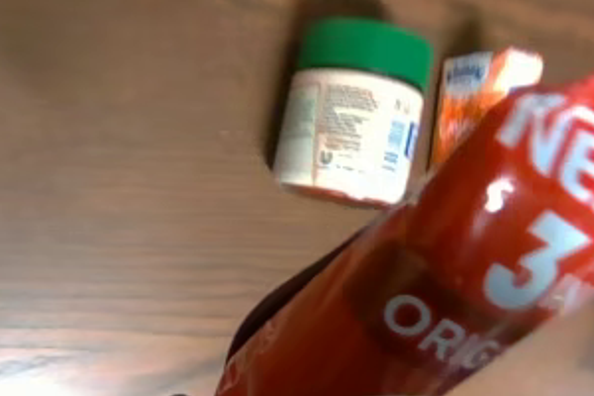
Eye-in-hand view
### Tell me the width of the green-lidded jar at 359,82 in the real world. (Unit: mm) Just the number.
63

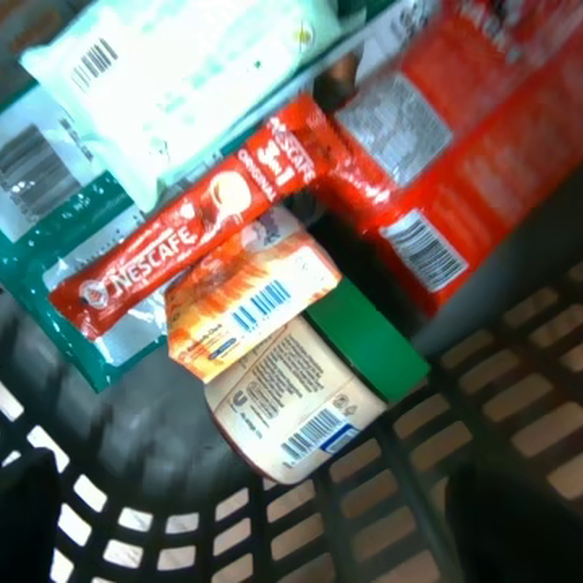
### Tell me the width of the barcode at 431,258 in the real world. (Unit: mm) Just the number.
20

